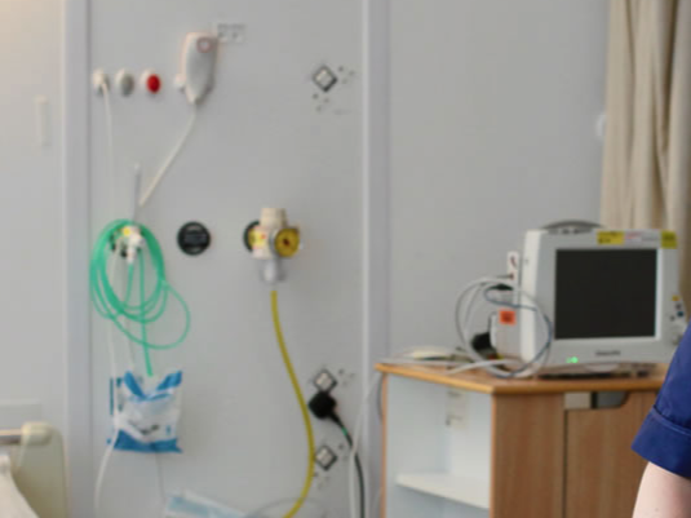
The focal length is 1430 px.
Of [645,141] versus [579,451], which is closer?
[579,451]

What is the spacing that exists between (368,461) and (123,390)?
60 cm

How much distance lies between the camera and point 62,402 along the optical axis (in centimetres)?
307

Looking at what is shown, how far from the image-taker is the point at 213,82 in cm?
315

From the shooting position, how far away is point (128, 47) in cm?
309

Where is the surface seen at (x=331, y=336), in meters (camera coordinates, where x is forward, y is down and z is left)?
(3.26, 0.18, 0.03)

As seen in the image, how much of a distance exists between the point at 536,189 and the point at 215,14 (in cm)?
85

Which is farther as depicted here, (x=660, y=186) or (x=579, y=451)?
(x=660, y=186)

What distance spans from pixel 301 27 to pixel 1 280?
33.4 inches

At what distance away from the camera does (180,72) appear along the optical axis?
10.2ft

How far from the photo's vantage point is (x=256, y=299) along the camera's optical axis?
10.5 ft

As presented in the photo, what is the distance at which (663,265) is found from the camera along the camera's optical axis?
282 centimetres

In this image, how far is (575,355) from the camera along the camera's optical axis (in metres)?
2.74

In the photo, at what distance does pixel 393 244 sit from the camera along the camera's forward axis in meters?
3.29

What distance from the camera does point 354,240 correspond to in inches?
129

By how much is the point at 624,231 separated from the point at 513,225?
0.59m

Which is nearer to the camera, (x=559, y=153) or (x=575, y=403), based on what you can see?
(x=575, y=403)

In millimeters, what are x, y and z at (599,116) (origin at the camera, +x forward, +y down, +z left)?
(3429, -346, -619)

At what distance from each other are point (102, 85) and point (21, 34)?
190 millimetres

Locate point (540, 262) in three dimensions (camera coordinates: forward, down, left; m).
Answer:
(2.75, 0.01, -0.38)

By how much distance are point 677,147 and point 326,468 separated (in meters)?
1.08
